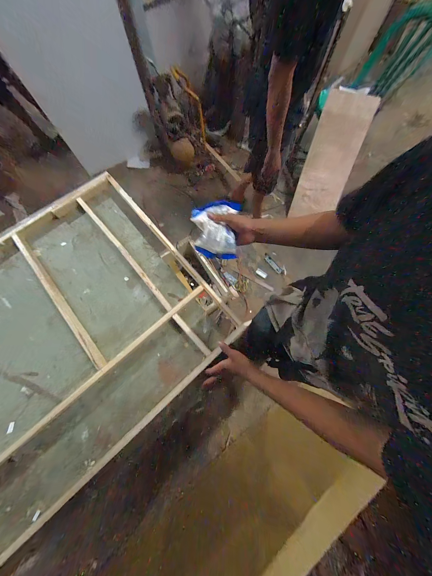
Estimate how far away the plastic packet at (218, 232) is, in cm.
52.0
